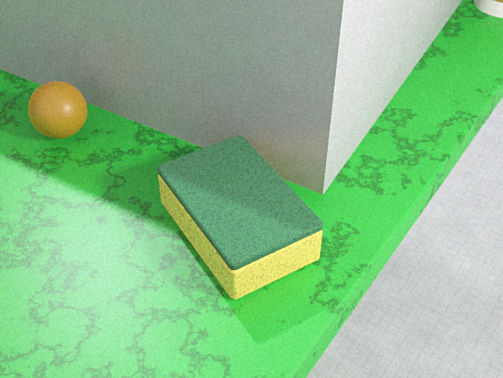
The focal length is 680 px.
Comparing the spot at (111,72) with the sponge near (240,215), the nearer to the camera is the sponge near (240,215).
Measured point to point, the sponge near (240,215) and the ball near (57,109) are 6.7 in apart.
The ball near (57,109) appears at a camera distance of 19.5 in.
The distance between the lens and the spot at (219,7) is 16.8 in.
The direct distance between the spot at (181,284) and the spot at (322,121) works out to 5.4 in.
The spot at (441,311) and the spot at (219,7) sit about 40.4 in from each other.
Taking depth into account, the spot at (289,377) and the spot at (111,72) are 10.6 in apart.
